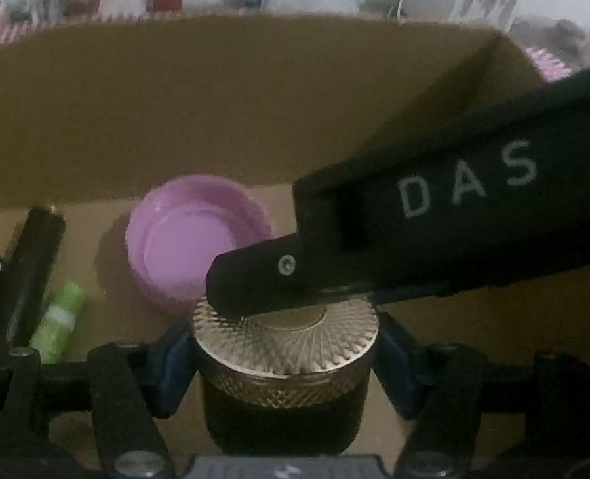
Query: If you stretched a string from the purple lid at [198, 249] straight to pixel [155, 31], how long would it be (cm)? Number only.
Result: 10.6
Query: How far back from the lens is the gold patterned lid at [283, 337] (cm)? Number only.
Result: 12.2
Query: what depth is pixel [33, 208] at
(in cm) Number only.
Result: 23.5
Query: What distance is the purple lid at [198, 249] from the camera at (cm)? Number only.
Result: 23.6
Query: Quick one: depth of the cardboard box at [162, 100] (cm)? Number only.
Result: 21.0
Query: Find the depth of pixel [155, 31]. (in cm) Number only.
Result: 18.0
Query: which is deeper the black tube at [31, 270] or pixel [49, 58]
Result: black tube at [31, 270]
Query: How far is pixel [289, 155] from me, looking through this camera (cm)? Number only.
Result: 26.3
